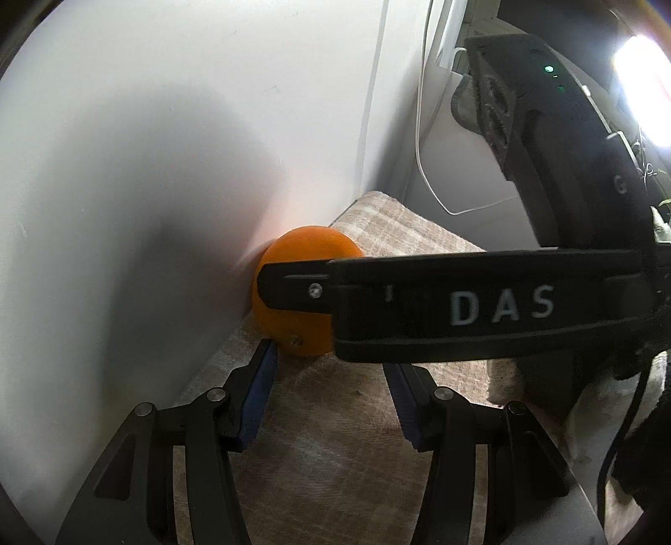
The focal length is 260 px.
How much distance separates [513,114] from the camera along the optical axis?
57 millimetres

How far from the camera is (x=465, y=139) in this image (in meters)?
0.32

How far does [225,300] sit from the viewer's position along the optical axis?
12.4 cm

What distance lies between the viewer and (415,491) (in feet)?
0.30

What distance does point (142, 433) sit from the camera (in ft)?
0.17

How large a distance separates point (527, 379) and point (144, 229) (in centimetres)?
15.5

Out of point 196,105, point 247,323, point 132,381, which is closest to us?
point 196,105

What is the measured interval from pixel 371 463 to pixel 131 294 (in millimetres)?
127

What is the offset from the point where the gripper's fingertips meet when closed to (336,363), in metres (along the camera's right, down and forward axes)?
(0.004, 0.014, 0.013)

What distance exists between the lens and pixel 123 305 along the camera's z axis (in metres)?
0.06

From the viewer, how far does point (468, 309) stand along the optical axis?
0.153 feet

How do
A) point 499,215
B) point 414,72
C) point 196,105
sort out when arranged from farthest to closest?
point 499,215 → point 414,72 → point 196,105

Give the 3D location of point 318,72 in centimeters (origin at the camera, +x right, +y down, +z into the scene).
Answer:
(-0.6, -9.8, 9.4)

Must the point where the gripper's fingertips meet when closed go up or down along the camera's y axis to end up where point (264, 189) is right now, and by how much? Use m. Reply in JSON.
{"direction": "up", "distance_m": 0.076}

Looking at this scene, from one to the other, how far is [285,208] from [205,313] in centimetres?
7.1

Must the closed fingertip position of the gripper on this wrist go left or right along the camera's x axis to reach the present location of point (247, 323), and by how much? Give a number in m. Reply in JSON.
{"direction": "left", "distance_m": 0.050}

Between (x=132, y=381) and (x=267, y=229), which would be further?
(x=267, y=229)

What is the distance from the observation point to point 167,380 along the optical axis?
0.324 feet

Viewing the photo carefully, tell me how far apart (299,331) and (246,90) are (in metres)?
0.10

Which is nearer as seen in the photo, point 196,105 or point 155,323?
point 196,105

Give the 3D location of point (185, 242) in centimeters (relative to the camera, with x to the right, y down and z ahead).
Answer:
(-5.1, -1.3, 8.0)

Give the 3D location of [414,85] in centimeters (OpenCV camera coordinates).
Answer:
(11.3, -26.0, 26.3)

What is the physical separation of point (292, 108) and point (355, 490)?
17.8cm

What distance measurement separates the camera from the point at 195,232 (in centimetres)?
8.3

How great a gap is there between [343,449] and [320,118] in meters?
0.17

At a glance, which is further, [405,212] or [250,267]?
[405,212]

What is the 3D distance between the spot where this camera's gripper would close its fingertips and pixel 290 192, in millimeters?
85
